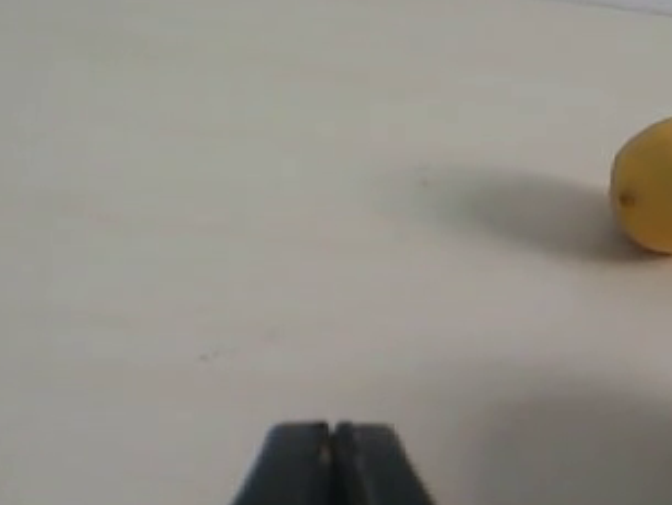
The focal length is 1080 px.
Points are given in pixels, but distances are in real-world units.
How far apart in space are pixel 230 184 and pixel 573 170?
0.168m

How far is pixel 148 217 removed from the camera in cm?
44.2

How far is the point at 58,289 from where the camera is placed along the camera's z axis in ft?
1.311

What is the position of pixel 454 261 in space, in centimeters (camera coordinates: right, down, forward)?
(4.9, 0.4, 44.8)

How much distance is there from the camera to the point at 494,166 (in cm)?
51.1

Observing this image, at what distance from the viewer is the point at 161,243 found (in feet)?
1.408

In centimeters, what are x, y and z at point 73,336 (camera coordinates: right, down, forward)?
(-9.2, 2.9, 38.1)

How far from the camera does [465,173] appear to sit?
1.654 ft

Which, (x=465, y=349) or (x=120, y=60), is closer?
(x=465, y=349)

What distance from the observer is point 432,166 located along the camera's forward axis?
50.4cm

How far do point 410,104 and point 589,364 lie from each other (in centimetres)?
19.0

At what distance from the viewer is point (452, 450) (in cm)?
36.5

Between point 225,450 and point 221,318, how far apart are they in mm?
63

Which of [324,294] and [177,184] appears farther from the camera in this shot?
[177,184]

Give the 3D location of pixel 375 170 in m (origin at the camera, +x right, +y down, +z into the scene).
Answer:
(0.018, -0.037, 0.493)

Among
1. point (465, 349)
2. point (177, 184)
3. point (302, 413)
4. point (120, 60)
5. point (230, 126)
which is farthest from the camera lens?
point (120, 60)

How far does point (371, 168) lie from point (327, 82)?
79mm

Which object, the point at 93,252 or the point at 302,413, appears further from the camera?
the point at 93,252

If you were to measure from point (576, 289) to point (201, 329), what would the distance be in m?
0.156

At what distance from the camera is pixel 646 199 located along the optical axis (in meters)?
0.446

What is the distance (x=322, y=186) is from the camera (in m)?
0.477

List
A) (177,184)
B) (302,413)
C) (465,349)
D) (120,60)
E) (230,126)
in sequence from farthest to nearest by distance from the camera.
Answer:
(120,60) → (230,126) → (177,184) → (465,349) → (302,413)

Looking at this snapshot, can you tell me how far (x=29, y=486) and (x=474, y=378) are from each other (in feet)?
0.520
